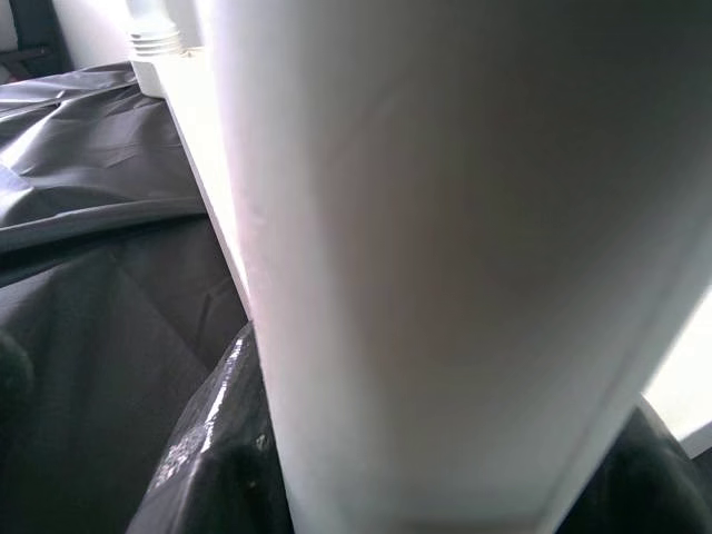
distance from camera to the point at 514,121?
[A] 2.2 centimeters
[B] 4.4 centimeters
B
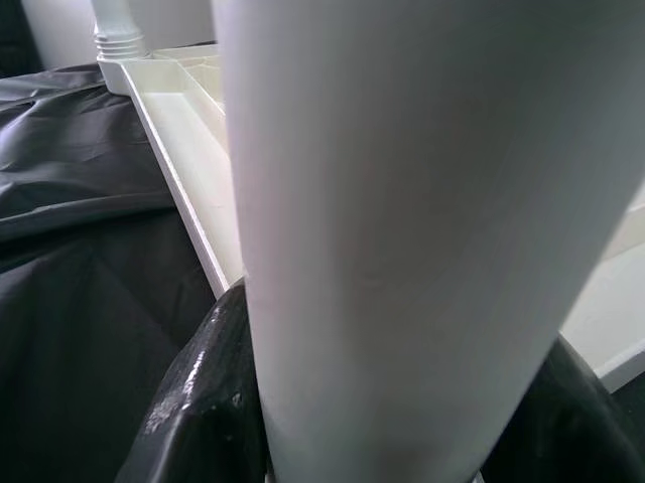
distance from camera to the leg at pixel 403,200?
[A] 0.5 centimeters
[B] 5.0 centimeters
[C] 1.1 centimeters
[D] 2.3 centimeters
B
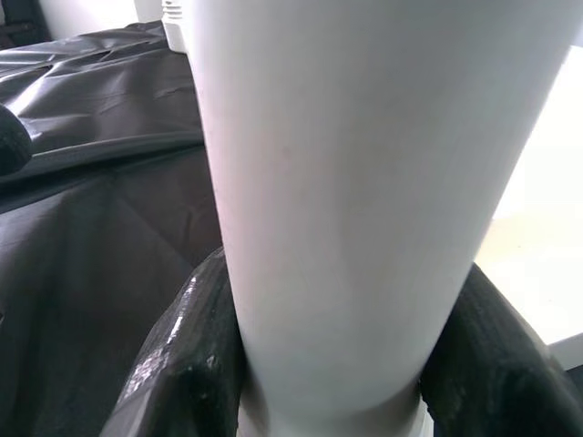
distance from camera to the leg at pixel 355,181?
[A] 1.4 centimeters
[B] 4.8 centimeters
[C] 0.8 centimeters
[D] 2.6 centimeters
B
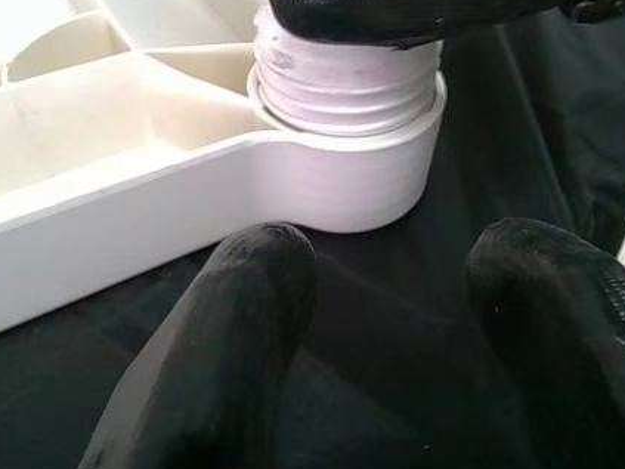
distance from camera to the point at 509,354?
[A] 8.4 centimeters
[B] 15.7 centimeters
A
